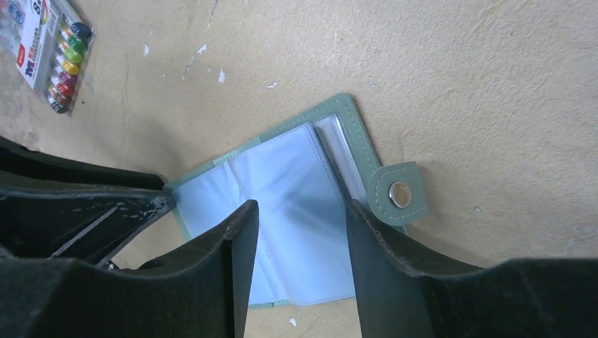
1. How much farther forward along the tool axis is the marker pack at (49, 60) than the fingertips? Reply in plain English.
Ignoring sideways offset, the marker pack at (49, 60) is ahead of the fingertips along the approach axis by 15.0 centimetres.
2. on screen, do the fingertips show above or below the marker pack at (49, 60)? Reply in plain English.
The fingertips appear below the marker pack at (49, 60) in the shot.
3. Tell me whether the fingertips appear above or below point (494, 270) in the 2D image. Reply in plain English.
In the 2D image, the fingertips are above point (494, 270).
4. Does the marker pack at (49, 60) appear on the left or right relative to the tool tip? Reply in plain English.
Horizontally, the marker pack at (49, 60) is offset from the gripper to the left.
